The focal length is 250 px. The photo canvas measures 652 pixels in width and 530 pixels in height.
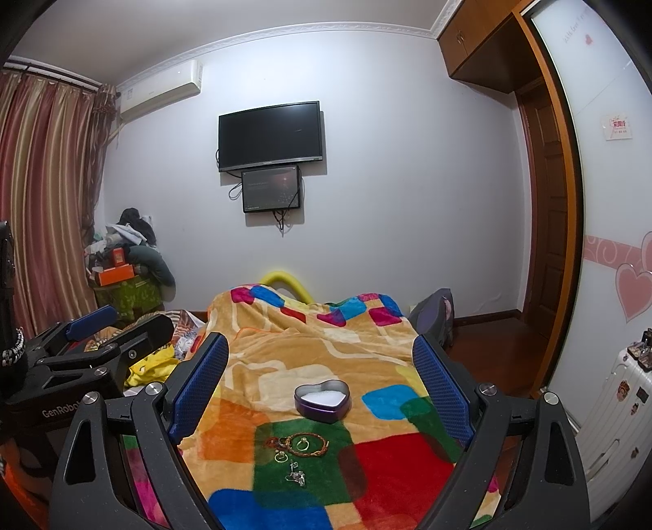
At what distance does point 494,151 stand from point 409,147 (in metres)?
0.783

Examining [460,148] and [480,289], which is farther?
[480,289]

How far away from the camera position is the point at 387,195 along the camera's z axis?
5.296ft

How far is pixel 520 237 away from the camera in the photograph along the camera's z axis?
161.7 cm

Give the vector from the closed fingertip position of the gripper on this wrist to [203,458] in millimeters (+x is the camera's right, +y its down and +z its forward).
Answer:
(-164, 234, 128)

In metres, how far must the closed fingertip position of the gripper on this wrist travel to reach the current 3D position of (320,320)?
0.894

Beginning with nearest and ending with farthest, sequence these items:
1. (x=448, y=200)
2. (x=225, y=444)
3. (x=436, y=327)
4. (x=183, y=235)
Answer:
(x=225, y=444) < (x=436, y=327) < (x=448, y=200) < (x=183, y=235)

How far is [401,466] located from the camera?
0.822 ft

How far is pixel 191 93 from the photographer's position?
148.5 cm

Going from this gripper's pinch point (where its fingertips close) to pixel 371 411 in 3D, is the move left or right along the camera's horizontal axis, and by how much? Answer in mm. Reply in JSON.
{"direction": "right", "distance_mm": 93}

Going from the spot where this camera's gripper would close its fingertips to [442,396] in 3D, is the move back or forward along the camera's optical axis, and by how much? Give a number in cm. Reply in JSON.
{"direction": "back", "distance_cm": 3.9}

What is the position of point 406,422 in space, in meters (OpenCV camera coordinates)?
(0.145, 0.249, 0.337)

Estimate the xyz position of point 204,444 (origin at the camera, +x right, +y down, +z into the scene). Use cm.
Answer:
(-16.8, 26.1, 28.0)

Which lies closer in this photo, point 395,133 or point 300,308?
point 300,308

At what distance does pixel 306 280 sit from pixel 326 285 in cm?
14.7

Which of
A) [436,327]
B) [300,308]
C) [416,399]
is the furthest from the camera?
[436,327]

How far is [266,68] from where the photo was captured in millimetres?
1433

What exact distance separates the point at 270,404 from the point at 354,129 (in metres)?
1.677

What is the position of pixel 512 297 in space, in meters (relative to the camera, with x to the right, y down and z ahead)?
(1.739, 0.245, 1.739)

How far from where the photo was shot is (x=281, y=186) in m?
1.562

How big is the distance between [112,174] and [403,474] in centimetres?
271.1

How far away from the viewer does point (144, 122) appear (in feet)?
5.039

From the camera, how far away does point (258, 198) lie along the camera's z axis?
5.199 ft

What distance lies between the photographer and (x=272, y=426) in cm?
36.0

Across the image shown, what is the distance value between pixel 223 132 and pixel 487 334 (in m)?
2.490

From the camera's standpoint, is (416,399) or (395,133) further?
(395,133)

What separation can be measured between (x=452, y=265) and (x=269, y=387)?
168.2 cm
